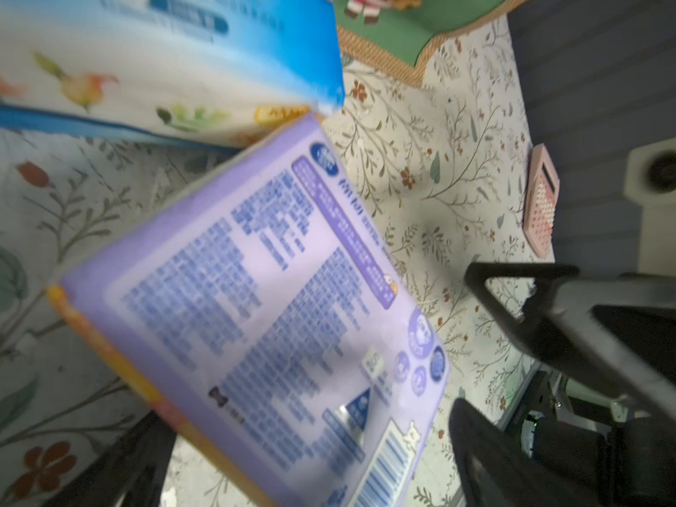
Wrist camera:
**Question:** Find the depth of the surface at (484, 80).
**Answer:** ~0.384 m.

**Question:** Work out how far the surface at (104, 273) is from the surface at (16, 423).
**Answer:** ~0.074 m.

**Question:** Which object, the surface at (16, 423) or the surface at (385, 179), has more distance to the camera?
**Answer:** The surface at (385, 179).

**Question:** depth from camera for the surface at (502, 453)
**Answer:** ~0.075 m.

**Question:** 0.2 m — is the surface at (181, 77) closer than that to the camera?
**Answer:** Yes.

